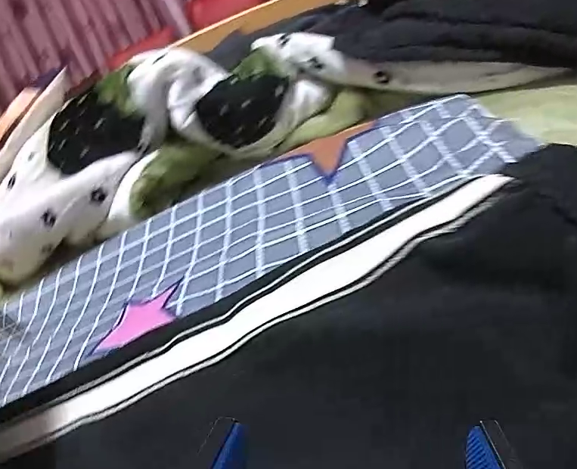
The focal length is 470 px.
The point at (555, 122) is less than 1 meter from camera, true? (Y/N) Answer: Y
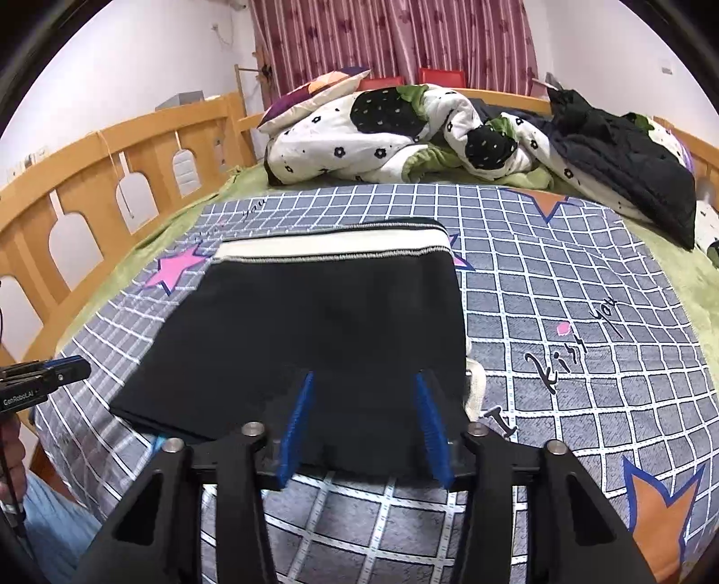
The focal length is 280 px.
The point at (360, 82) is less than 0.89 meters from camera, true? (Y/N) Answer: Y
